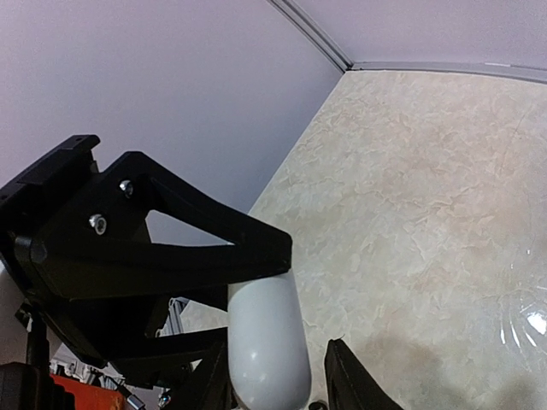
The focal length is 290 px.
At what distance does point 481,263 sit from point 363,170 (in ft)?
0.77

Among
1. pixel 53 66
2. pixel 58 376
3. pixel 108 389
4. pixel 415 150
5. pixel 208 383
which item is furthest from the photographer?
pixel 108 389

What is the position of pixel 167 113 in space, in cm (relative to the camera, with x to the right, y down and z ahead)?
(-21.4, -18.2, 54.0)

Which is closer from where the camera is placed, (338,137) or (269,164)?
(338,137)

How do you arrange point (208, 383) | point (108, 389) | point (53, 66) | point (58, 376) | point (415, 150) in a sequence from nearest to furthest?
point (208, 383), point (415, 150), point (53, 66), point (58, 376), point (108, 389)

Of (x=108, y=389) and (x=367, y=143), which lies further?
(x=108, y=389)

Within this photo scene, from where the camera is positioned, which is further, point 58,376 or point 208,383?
point 58,376

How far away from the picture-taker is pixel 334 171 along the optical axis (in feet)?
1.59

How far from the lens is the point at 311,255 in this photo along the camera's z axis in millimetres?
431

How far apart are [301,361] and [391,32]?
0.55m

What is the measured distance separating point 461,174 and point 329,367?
32.1cm

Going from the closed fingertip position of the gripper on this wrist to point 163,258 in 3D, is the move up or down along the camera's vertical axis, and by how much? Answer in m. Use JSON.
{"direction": "up", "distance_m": 0.037}

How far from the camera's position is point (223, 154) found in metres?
0.62

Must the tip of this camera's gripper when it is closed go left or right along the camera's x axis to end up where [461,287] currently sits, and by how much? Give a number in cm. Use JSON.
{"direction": "right", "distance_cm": 18.8}

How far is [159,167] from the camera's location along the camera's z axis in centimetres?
10.8

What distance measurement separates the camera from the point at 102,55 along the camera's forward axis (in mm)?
443

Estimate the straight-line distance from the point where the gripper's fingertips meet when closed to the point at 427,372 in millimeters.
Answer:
231

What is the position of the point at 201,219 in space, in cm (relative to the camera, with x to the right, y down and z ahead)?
(-2.6, 0.6, 10.2)

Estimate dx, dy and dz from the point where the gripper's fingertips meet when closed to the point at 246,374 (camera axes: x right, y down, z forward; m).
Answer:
(-0.009, -0.006, -0.023)

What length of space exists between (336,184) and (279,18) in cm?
40.2

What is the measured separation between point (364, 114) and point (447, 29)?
0.21 m

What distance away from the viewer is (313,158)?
549mm

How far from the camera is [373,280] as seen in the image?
333mm

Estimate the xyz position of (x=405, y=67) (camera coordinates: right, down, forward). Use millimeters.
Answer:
(246, -257, 470)

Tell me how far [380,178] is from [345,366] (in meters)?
0.36

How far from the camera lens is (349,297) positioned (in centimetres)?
34.5

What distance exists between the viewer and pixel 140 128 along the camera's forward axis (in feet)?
1.73
